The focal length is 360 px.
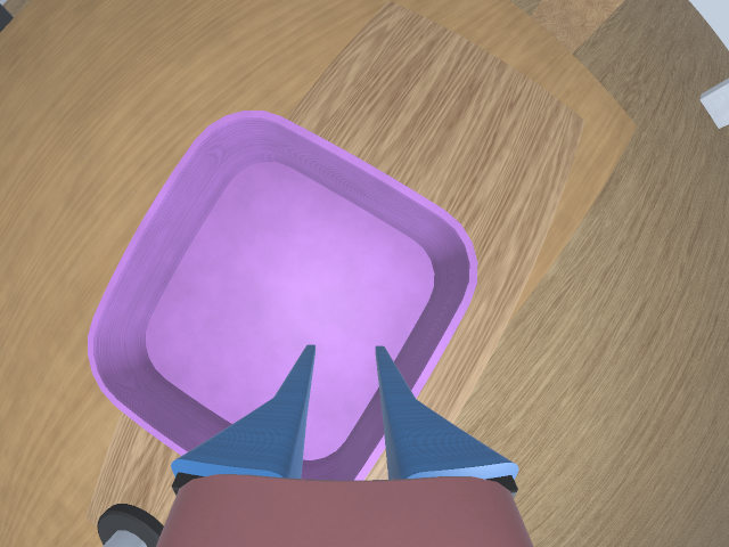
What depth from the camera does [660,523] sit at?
47.53 inches

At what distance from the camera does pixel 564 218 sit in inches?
12.63

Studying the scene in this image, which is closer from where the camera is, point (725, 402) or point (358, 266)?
point (358, 266)

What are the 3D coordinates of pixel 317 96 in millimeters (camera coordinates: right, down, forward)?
(-45, -168, 306)

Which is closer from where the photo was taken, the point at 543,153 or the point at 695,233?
the point at 543,153

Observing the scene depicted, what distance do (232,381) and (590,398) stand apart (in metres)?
1.472

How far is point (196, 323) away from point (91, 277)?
0.125 metres

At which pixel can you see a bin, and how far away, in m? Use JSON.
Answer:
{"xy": [276, 285], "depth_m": 0.286}

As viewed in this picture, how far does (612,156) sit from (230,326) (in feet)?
1.473

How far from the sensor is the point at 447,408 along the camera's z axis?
0.962ft

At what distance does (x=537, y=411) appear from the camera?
3.885 ft

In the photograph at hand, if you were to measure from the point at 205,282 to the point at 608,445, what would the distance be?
1719 mm

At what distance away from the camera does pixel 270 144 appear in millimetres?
257

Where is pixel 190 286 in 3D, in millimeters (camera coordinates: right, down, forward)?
(-148, 11, 278)

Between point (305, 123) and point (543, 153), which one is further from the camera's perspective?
point (543, 153)

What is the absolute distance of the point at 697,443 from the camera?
1269 millimetres

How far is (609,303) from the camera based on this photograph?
125.5cm

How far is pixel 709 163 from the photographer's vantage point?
4.717 feet
